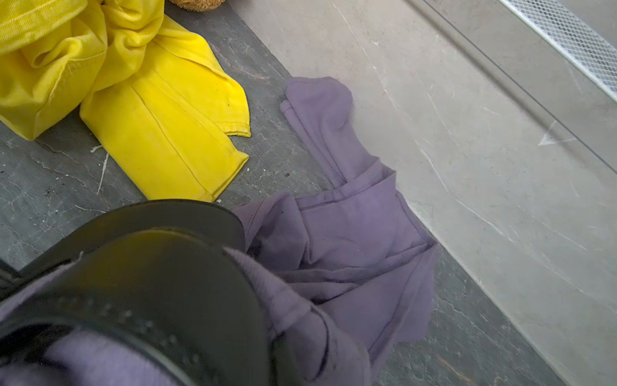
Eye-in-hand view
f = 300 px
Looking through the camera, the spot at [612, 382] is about 20.9 inches away.
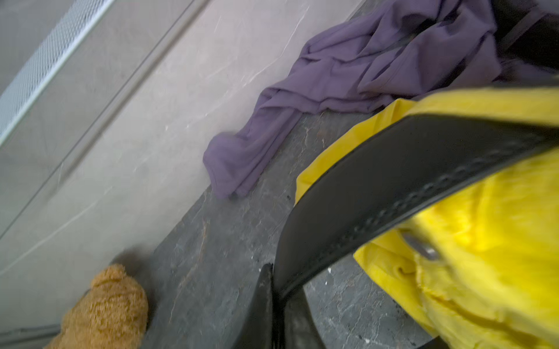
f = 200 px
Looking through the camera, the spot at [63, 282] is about 15.2 inches away.
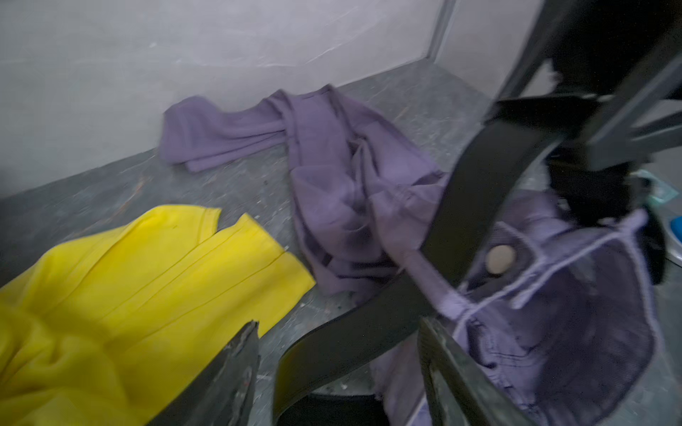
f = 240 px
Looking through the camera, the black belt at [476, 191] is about 4.8 inches away.
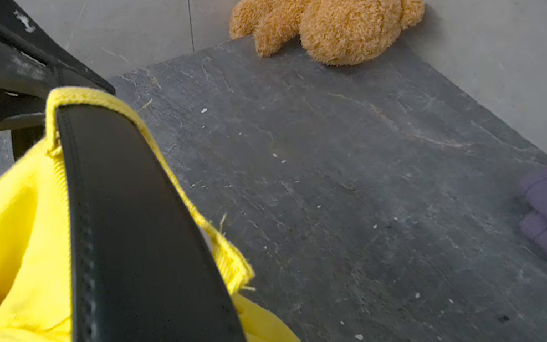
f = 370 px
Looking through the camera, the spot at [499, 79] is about 21.7 inches away.
